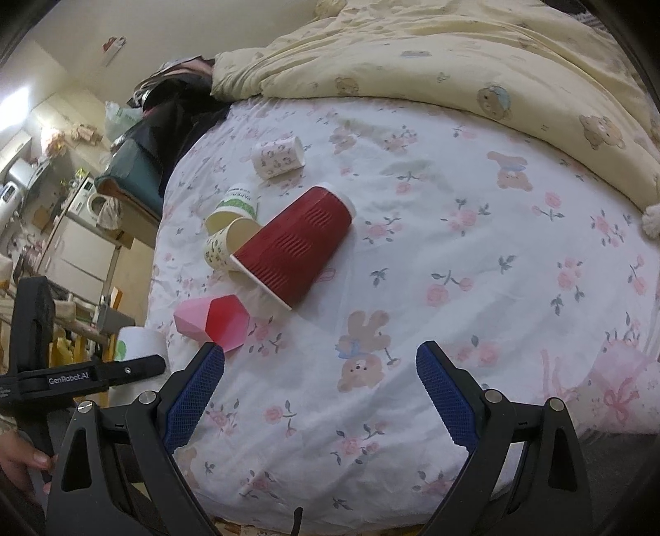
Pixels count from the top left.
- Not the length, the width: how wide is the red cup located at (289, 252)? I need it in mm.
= 72
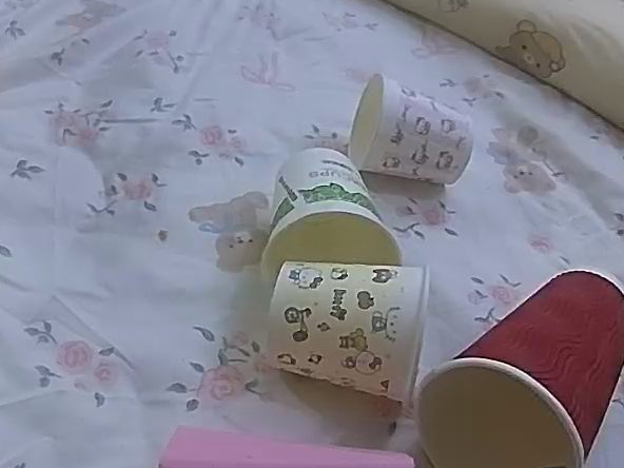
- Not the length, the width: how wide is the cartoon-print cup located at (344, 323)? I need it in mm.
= 71
